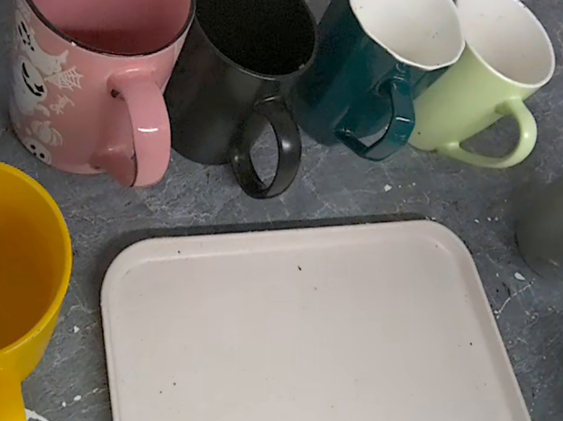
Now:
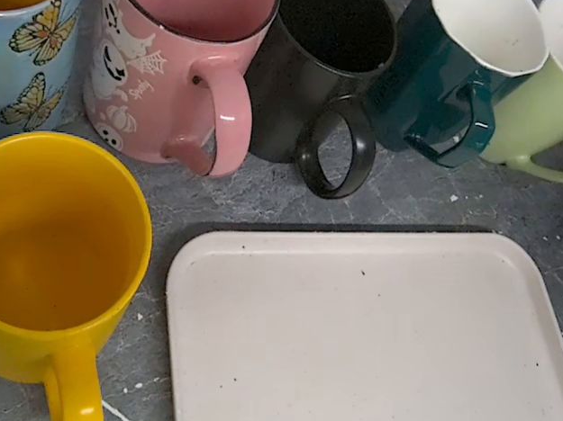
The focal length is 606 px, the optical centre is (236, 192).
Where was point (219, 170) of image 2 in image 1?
[143, 180]
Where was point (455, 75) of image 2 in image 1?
[376, 71]
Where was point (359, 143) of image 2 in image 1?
[285, 143]
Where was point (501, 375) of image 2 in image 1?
[436, 357]
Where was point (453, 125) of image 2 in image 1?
[380, 118]
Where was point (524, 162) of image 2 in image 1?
[454, 148]
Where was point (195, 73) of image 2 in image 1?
[111, 87]
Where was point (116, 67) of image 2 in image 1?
[35, 84]
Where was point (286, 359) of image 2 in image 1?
[225, 359]
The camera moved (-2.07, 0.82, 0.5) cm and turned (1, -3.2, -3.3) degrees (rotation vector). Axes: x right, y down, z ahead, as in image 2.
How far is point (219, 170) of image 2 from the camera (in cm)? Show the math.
Same point in image 1: (143, 180)
Lens distortion: small
With the camera's turn undone = (143, 180) rotated by (-1, 3.2, 3.3) degrees = (178, 186)
Shift in x = 178 - 219 = -41 px
Pixels from centre = 178 - 236 = -58 px
Depth = (focal length · move right - pixels from centre · move ahead) / shift = (606 · (-2.07) - (-58) · 0.5) / (-41) = (-1254.42 - (-29)) / (-41) = -1225.42 / (-41) = 29.9 cm
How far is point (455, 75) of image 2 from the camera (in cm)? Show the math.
Same point in image 1: (376, 71)
Lens distortion: small, but non-square pixels can throw off triangulation
Estimated depth ≈ 35.6 cm
